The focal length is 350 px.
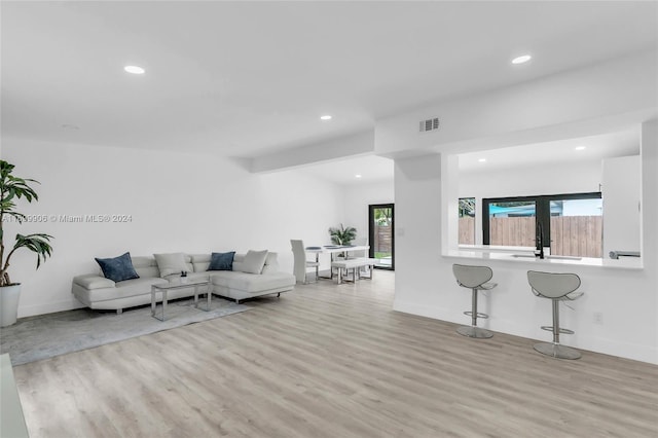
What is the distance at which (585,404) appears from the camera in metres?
2.65

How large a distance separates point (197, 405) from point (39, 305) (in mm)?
4630

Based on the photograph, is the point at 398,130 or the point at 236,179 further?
the point at 236,179

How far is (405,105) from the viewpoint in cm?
445

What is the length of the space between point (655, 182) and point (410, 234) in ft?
9.14

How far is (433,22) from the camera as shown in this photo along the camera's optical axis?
8.56 ft

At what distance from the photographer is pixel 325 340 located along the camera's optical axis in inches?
163

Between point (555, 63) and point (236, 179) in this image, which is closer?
point (555, 63)

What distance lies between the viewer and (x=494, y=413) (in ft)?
8.28

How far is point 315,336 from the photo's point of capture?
14.1ft

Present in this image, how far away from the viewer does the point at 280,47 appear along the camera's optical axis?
116 inches

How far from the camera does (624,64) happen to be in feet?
10.6

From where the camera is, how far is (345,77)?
3590 mm

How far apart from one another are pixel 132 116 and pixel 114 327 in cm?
287

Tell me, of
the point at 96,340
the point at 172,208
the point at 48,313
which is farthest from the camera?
the point at 172,208

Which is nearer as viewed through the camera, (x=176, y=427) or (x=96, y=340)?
(x=176, y=427)

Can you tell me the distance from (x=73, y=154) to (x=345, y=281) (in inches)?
235

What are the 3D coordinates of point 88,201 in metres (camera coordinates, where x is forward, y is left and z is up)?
(6.11, 4.21, 0.32)

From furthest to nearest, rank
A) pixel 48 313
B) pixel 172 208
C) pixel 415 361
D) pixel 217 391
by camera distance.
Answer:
pixel 172 208, pixel 48 313, pixel 415 361, pixel 217 391

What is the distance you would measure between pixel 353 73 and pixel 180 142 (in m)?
4.00

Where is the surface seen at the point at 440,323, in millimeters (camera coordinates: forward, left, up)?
(4766, -1525, -1427)

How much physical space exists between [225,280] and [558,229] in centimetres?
654

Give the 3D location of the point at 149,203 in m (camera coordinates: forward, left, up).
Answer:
(6.80, 3.50, 0.31)
